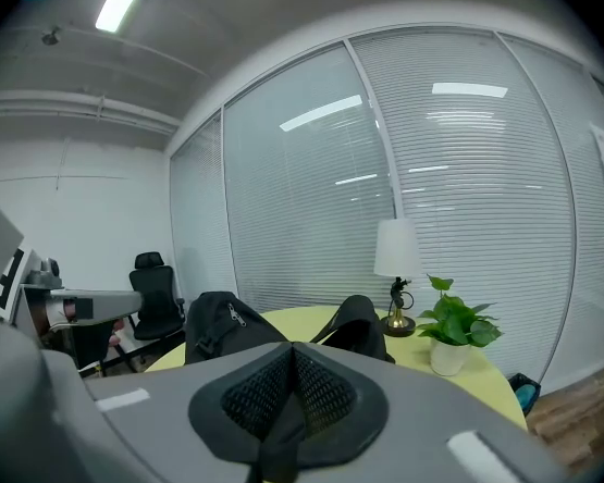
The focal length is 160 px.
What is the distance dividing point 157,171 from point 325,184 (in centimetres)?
214.2

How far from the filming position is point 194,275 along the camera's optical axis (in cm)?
139.2

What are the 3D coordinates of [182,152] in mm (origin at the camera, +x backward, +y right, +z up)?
(-1449, -1281, 995)

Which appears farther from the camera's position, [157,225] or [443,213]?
[157,225]

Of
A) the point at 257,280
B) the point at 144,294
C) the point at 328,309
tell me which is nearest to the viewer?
the point at 328,309

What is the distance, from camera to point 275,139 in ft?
2.978

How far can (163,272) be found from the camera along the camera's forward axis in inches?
59.20

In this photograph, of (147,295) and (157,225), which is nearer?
(147,295)

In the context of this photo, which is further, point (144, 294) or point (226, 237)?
point (144, 294)

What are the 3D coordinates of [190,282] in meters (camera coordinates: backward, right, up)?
(-1.440, -1.129, -0.399)

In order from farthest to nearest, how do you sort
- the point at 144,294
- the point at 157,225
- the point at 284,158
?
the point at 157,225 → the point at 144,294 → the point at 284,158

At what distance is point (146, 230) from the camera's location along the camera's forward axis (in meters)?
1.441

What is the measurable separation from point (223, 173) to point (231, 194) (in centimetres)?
19.4

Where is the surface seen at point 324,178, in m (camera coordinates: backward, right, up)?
(-0.792, 0.113, 0.310)

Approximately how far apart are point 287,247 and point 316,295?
0.302 meters

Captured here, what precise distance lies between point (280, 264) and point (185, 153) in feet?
5.247

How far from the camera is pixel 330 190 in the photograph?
783mm

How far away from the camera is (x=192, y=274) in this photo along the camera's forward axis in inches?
55.56

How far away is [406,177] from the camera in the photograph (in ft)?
2.037

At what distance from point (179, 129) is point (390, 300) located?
2560 millimetres

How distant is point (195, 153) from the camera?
4.319 feet

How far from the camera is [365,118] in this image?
67.9 centimetres

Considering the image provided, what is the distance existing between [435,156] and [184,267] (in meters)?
2.116
